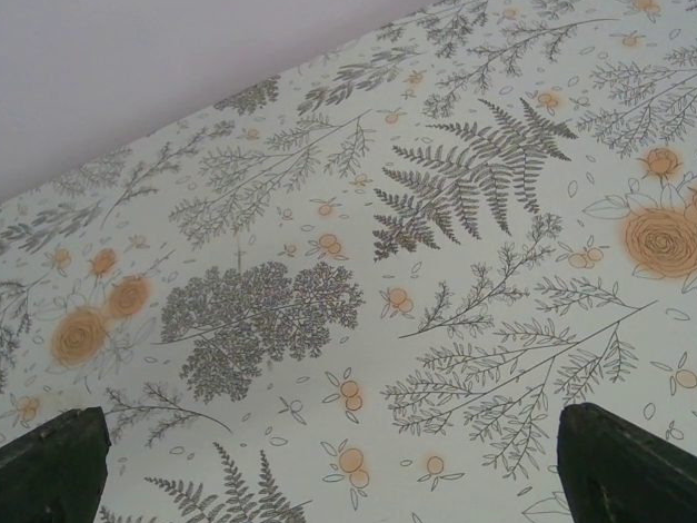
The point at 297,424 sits 264 millimeters from the camera.
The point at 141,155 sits 378 millimeters from the camera.
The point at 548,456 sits 240 millimeters from the camera.
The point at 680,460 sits 69 millimeters from the camera.
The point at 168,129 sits 387 millimeters from the camera.
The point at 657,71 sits 335 millimeters from the camera.
